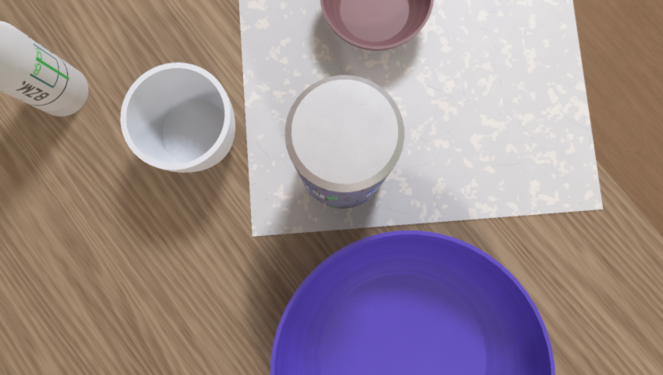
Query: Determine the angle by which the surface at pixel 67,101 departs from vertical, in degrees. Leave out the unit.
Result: 1
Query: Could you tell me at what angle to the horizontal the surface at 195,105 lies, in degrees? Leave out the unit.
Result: 0
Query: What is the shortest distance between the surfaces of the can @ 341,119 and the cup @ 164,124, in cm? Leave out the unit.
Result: 4.8
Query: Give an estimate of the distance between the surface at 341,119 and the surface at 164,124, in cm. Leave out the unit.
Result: 18.6
